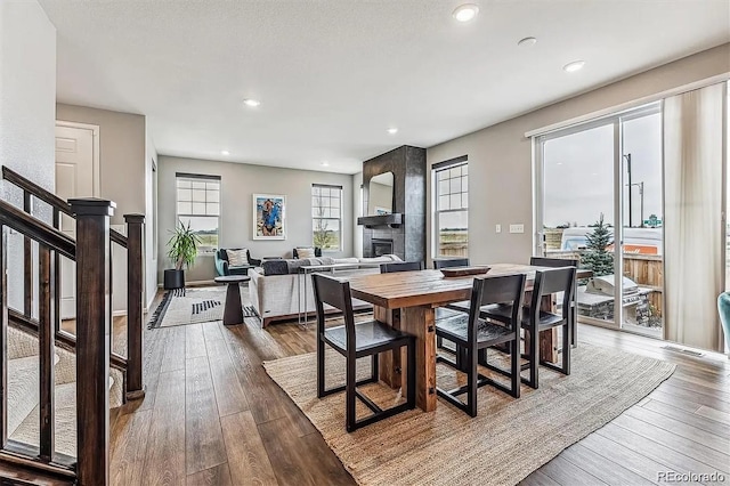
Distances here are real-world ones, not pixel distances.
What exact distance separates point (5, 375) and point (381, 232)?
19.4ft

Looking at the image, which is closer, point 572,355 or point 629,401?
point 629,401

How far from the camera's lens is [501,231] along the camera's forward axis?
485 cm

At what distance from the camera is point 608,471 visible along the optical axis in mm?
1463

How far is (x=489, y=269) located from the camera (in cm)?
299

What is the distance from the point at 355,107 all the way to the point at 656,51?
3.01 meters

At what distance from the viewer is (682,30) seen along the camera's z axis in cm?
263

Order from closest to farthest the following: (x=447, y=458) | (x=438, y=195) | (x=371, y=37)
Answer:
(x=447, y=458) → (x=371, y=37) → (x=438, y=195)

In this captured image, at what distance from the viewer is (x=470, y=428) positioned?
1.78m

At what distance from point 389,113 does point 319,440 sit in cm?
392

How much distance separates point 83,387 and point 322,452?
103cm

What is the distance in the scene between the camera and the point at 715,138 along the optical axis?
2.86 m

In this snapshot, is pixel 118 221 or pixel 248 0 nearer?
pixel 248 0

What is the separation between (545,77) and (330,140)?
3427mm

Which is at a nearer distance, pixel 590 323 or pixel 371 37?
pixel 371 37

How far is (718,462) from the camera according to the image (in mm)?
1510

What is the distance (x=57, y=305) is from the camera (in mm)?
1885

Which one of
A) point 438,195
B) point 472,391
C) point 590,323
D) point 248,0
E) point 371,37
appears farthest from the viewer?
point 438,195

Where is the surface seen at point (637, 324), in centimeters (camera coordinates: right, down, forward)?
(290, 87, 354)

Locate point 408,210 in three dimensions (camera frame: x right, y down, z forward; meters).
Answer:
(0.81, -0.60, 6.09)

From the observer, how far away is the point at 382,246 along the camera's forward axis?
22.4ft

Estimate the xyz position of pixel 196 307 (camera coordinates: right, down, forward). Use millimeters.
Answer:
(-2409, 923, 4746)

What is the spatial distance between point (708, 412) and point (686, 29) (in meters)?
2.81
